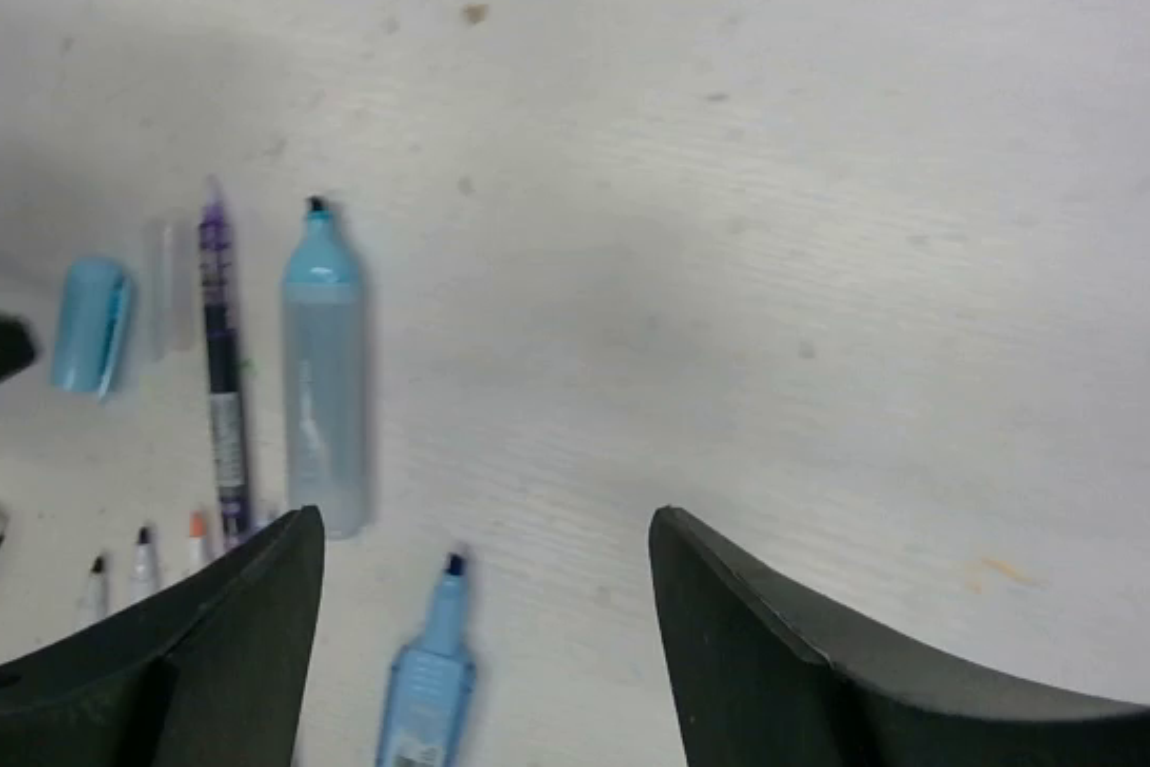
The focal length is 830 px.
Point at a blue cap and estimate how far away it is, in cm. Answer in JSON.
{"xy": [93, 310], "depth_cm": 24.7}
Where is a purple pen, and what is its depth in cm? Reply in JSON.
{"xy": [215, 237], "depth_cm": 24.8}
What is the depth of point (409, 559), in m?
0.261
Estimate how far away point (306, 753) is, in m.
0.280
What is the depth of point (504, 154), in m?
0.236
